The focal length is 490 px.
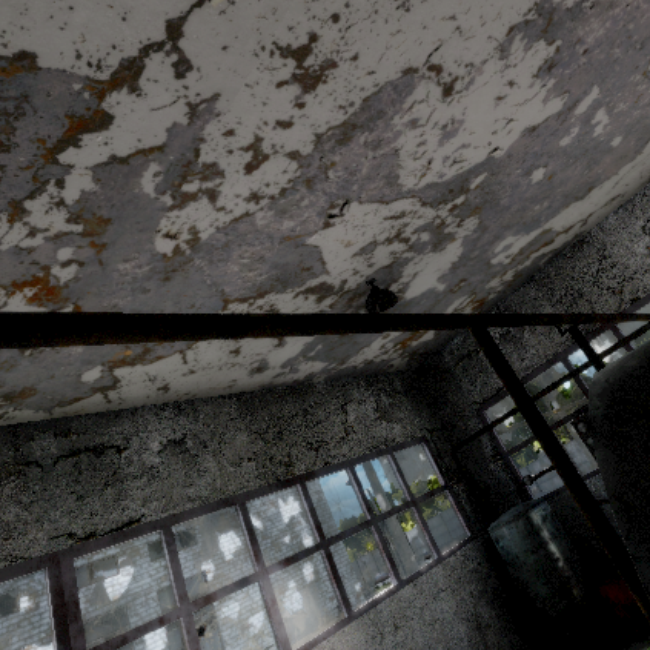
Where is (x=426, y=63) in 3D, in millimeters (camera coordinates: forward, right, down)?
(4514, 1005, -2584)

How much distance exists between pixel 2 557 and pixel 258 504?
101 ft

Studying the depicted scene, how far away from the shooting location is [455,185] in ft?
21.6

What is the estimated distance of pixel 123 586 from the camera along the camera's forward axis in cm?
2913

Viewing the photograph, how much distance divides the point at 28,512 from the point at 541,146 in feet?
27.8

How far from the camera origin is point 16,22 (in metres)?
3.10

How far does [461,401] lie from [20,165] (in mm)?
11096

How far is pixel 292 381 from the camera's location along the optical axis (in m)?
10.7

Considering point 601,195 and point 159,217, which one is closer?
point 159,217

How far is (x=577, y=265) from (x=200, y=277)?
8.37 m

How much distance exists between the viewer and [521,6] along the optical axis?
170 inches

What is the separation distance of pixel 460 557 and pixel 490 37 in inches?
397

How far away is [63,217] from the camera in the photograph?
4.61m

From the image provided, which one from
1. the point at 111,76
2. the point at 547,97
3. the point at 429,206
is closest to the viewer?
the point at 111,76

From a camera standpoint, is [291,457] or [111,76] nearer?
[111,76]

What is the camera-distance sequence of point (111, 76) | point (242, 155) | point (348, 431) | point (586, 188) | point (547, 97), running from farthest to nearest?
1. point (348, 431)
2. point (586, 188)
3. point (547, 97)
4. point (242, 155)
5. point (111, 76)

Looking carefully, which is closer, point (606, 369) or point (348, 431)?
point (606, 369)

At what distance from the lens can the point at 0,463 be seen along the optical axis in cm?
720

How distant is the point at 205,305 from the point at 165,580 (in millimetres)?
28484

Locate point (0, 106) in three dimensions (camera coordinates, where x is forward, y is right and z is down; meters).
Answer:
(3.54, -2.25, -1.55)

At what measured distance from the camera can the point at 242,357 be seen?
8642 mm

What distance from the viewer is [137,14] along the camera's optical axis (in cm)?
328

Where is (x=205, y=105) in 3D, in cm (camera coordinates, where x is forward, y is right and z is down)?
(408, -100, -187)
